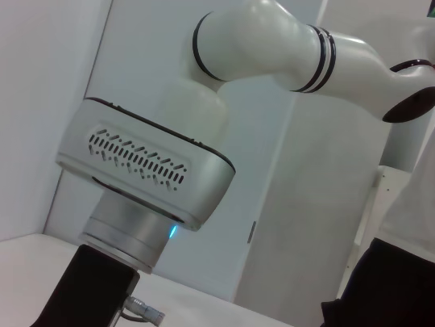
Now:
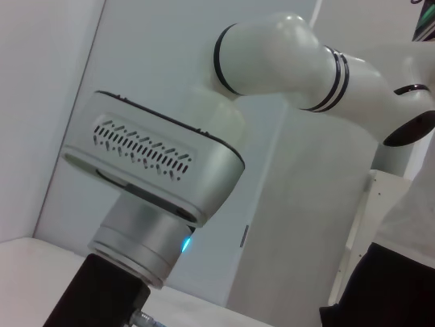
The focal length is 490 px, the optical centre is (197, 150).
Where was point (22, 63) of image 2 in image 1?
[31, 63]
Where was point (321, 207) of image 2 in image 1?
[329, 203]
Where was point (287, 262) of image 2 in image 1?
[295, 258]
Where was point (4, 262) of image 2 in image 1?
[15, 259]
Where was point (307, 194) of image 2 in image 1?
[315, 190]
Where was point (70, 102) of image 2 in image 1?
[78, 100]
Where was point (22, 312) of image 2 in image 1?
[32, 307]
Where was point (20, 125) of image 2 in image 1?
[29, 124]
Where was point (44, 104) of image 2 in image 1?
[53, 103]
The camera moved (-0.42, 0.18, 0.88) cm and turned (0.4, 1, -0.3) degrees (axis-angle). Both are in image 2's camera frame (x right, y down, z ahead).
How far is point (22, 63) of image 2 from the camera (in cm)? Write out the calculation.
Match in image 1: (31, 63)
Lens distortion: small
Without the rotation = (31, 63) rotated by (-0.4, -1, 0.3) degrees = (22, 65)
Shift in y = 65 - 63 = 2 px, too small to triangulate
Depth by eye ≈ 78.1 cm
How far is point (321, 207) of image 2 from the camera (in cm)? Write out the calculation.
Match in image 1: (329, 203)
Lens distortion: small
Without the rotation = (329, 203) rotated by (-0.4, -1, 0.3) degrees = (320, 207)
Shift in x = 320 - 321 = -1 px, too small to triangulate
Depth by eye ≈ 198.4 cm
